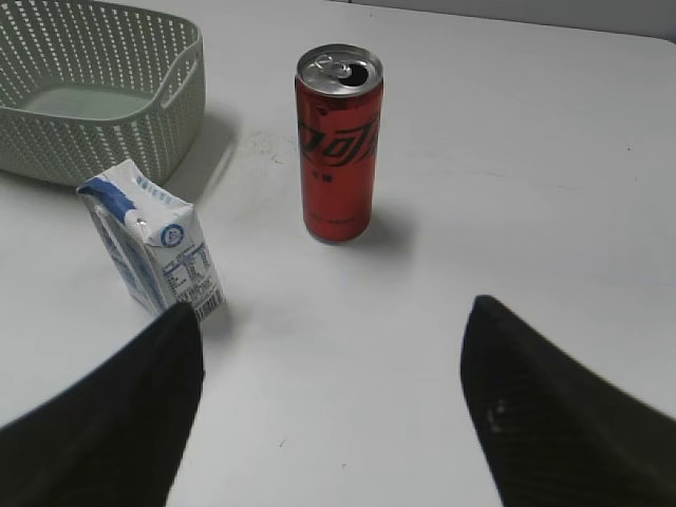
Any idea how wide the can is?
5.2 centimetres.
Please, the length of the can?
14.5 centimetres.
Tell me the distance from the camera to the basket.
51.2 centimetres.
